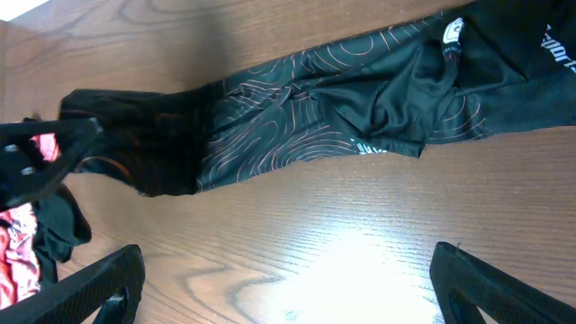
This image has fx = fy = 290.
What's the camera's distance to the white logo at x=453, y=31? No need to be exact.
Answer: approx. 0.26 m
alignment move for the white logo at x=453, y=31? No need to be exact.
Answer: right by 0.15 m, up by 0.07 m
In 3D, how far are the fingertips from the dark jersey at x=461, y=76? No need to be exact.
Answer: approx. 0.25 m
